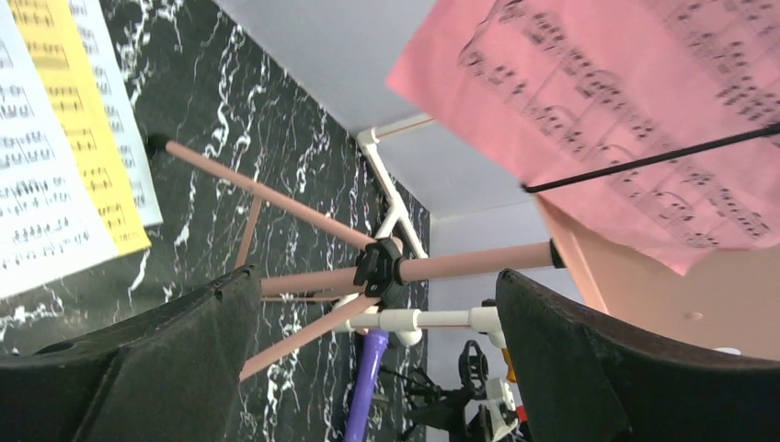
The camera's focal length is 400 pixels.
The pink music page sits 10.7 centimeters from the gripper's fingertips.
